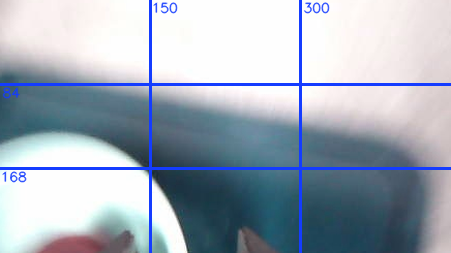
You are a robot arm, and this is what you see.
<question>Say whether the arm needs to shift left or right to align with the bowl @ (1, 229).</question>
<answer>left</answer>
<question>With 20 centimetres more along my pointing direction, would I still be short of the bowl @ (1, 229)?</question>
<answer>no</answer>
